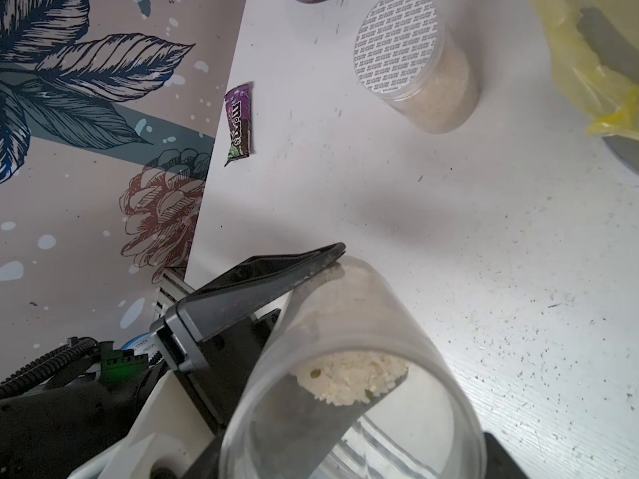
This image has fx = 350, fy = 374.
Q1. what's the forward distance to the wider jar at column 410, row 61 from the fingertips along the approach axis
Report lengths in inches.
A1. 10.4 inches

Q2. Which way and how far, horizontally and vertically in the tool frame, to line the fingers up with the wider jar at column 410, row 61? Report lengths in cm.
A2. Right: 4.4 centimeters, up: 9.1 centimeters

